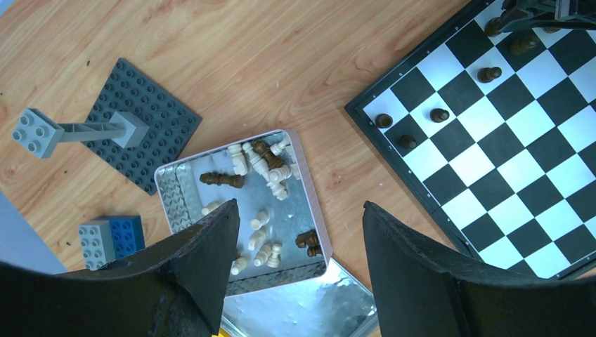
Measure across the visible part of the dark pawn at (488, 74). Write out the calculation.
Real size ≈ 2.4 cm
Opposite edges: (477, 77), (501, 72)
Apparent size = √((501 - 477)² + (77 - 72)²) = 25 px
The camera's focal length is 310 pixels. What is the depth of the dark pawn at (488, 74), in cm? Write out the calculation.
Distance from the camera = focal length × real size / apparent size = 310 × 2.4 / 25 = 29.8 cm
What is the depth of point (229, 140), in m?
0.387
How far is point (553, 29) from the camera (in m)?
0.294
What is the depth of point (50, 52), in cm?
39.6
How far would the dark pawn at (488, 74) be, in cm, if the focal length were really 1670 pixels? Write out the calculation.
Distance from the camera = focal length × real size / apparent size = 1670 × 2.4 / 25 = 160.3 cm
